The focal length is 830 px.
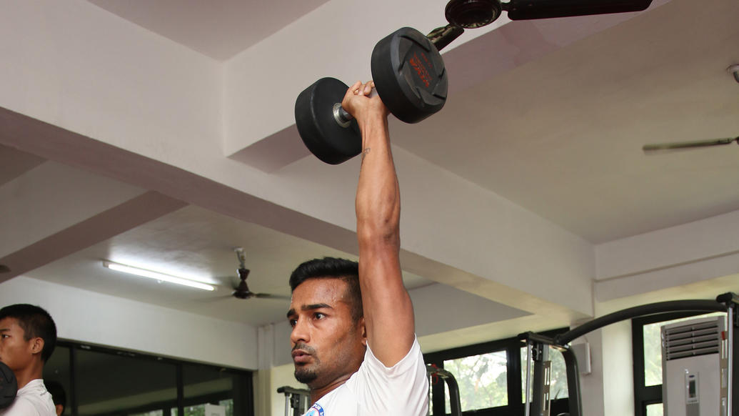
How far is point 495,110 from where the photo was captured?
4195 millimetres

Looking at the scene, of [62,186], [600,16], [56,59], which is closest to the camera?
[600,16]

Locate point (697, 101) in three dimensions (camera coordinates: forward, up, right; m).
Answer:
(4.12, 0.52, 1.62)

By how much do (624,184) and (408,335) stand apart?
416cm

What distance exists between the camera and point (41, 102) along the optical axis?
9.24 ft

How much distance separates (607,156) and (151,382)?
4467 mm

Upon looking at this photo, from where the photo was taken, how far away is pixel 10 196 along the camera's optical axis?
14.1ft

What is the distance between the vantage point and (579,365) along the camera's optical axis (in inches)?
235

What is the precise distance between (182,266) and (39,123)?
347 centimetres

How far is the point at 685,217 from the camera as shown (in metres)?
5.62

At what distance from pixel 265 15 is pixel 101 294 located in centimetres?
413

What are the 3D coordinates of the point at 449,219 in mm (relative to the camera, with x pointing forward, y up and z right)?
(4758, -67, 457)

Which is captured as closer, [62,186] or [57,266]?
[62,186]

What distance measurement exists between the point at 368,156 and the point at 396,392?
1.22ft

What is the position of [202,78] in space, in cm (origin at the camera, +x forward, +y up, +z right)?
(348, 54, -70)

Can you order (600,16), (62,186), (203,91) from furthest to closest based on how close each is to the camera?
1. (62,186)
2. (203,91)
3. (600,16)

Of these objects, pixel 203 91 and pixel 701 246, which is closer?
pixel 203 91

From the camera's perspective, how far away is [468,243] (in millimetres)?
4844

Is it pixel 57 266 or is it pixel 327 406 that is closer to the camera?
pixel 327 406

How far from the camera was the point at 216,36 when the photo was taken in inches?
135

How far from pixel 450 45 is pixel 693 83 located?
177cm

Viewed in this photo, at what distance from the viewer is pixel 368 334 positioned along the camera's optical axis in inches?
50.3

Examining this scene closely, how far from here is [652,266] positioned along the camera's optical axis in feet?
18.9
